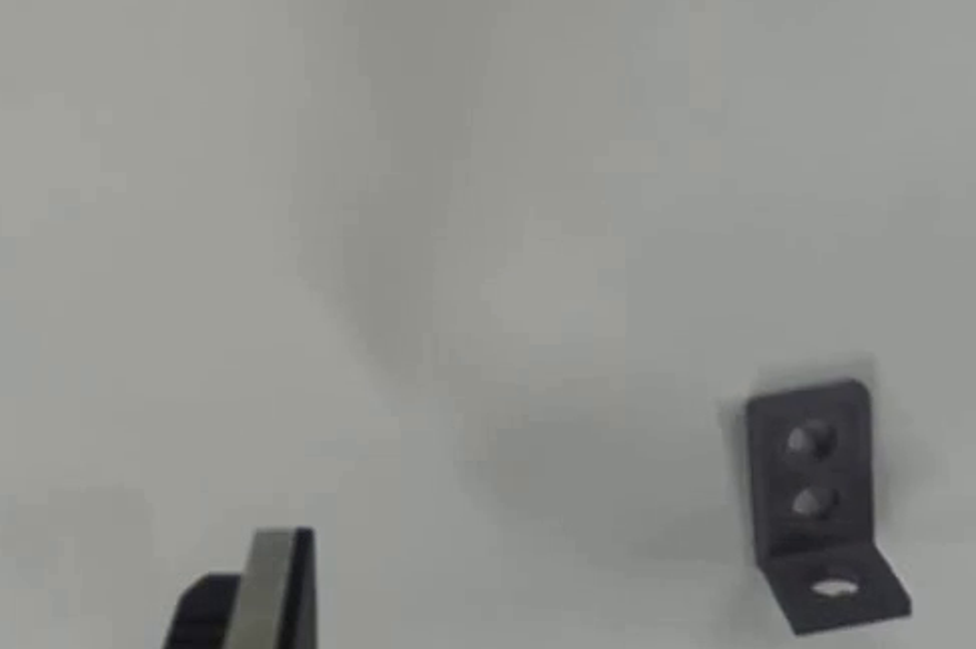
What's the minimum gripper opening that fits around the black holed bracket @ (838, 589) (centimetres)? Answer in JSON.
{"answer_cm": 1.6}
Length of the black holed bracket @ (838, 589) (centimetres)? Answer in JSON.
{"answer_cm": 3.1}
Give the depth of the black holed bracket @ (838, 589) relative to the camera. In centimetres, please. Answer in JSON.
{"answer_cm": 18.3}
